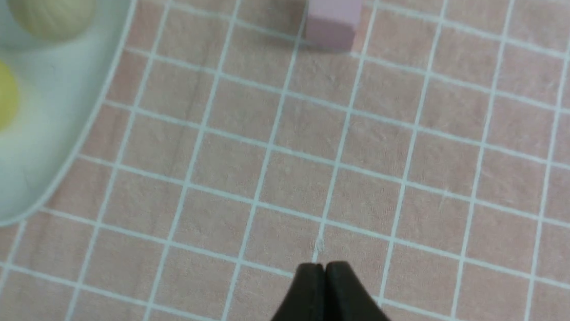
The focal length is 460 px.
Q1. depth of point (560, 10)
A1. 13.7 inches

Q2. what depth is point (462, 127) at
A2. 13.0 inches

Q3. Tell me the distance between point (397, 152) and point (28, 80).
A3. 10.2 inches

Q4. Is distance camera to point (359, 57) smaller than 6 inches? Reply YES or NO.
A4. NO

